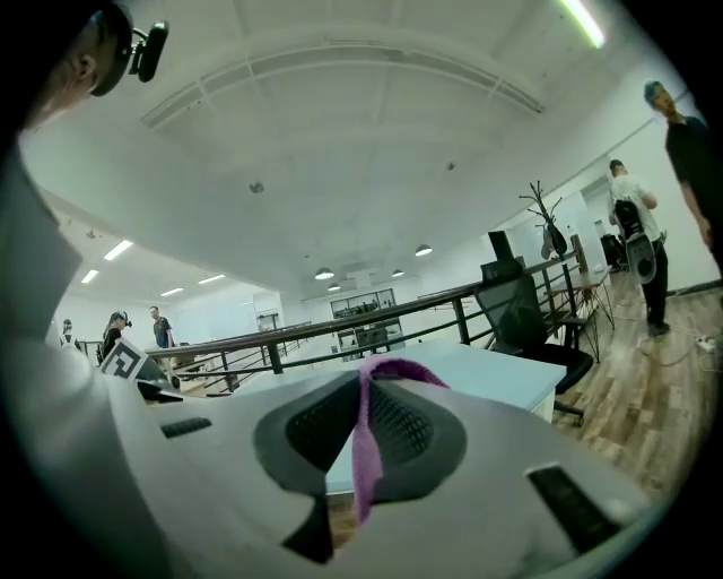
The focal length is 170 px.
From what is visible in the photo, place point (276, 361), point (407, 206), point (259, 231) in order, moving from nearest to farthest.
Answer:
point (276, 361)
point (259, 231)
point (407, 206)

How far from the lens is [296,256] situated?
5.119 m

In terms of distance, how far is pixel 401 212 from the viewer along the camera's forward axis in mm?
4303

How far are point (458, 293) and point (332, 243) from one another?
4.402 meters

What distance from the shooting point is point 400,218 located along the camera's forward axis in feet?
15.043

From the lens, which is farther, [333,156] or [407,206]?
[407,206]

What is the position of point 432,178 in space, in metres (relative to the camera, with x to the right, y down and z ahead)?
(1.532, -2.390, 3.253)

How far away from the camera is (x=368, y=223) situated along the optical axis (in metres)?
4.529

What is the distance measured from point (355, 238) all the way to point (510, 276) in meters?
4.497

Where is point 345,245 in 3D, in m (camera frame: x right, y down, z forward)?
(-0.570, -1.291, 5.371)

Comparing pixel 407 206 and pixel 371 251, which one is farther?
pixel 371 251

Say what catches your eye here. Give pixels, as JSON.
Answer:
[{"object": "cloth", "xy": [363, 454]}]

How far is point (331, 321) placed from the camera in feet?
3.644

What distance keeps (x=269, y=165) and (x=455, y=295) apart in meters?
3.213

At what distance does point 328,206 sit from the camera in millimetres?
3571

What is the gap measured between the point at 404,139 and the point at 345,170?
3.918 ft

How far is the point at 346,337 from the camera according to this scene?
7.841 m

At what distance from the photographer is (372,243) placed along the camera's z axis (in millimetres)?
5618
